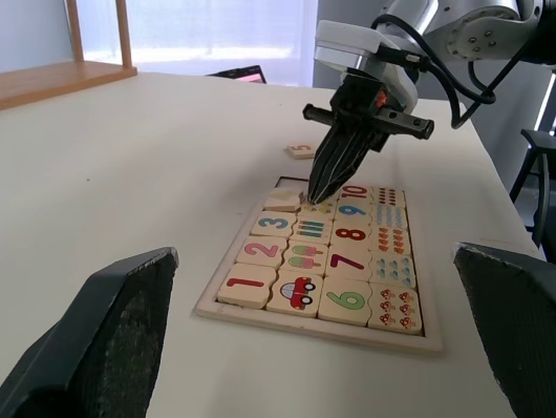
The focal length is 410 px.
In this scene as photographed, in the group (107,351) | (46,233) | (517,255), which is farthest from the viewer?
(46,233)

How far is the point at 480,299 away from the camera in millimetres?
90

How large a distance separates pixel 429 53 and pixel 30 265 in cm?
32.0

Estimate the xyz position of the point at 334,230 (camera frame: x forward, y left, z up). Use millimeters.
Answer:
(300, -40, -16)

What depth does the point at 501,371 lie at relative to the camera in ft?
0.268

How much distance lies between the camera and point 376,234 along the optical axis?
299 mm

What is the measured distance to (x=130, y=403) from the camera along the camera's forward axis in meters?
0.072

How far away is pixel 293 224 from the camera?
12.06 inches

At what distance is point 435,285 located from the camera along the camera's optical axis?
0.256m

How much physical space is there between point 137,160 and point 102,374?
375mm

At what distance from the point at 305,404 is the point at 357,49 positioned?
224 mm

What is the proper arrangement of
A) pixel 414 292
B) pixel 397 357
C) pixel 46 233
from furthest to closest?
pixel 46 233 → pixel 414 292 → pixel 397 357

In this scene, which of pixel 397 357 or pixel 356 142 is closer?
pixel 397 357

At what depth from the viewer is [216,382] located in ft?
0.606

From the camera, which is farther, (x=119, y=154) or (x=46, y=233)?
(x=119, y=154)

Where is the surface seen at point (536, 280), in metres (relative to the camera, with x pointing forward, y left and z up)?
(0.073, -0.046, -0.013)

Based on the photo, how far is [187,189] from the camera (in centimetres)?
35.9

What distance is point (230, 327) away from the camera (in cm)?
21.6

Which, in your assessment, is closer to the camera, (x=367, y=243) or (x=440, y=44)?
(x=367, y=243)

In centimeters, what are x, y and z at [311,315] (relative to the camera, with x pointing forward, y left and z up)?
(22.3, -1.8, -5.8)

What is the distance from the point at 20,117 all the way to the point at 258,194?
373 mm

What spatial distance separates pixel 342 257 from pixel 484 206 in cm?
16.6
